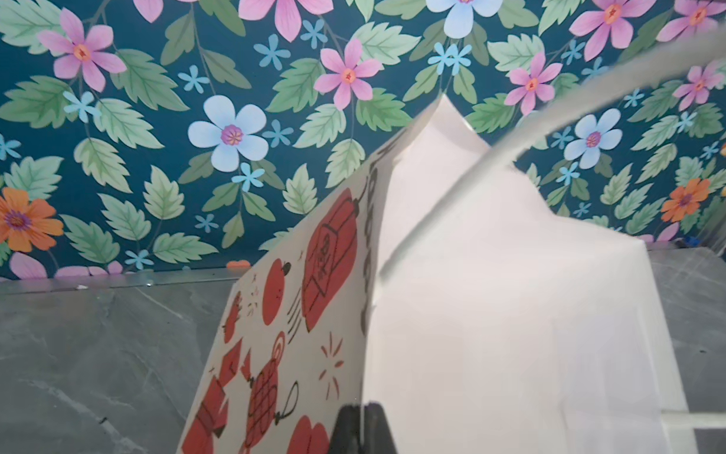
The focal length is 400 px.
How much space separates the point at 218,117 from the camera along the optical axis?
1.435 feet

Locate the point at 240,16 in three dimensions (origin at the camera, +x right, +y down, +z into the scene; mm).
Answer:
(-121, -194, 381)

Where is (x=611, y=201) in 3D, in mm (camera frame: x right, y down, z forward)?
(410, -41, 648)

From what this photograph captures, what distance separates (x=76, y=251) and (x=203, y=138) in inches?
8.74

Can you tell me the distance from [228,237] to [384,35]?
0.313 meters

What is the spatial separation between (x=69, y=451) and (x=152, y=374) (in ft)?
0.279

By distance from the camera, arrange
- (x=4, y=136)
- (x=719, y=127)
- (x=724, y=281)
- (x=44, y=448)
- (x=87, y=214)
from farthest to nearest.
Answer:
(x=724, y=281) > (x=719, y=127) > (x=87, y=214) > (x=4, y=136) > (x=44, y=448)

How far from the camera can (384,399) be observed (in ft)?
0.631

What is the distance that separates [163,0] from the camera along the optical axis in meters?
0.359

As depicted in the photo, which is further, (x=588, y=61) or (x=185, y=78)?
(x=588, y=61)

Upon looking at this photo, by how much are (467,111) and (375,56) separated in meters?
0.143

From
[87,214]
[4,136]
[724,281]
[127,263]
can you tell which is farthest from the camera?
[724,281]

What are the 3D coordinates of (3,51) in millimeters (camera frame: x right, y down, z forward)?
(-330, -152, 357)

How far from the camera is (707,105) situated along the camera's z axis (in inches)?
22.42

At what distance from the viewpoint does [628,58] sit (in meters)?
0.496

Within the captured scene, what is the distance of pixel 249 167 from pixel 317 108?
0.354 ft

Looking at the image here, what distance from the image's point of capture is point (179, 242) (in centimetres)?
52.3

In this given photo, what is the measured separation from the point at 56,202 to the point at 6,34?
0.578ft

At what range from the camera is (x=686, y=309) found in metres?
0.591

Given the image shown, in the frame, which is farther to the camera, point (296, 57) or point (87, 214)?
point (87, 214)

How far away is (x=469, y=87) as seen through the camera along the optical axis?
1.572 feet

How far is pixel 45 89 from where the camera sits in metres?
0.384

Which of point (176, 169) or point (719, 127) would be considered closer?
point (176, 169)
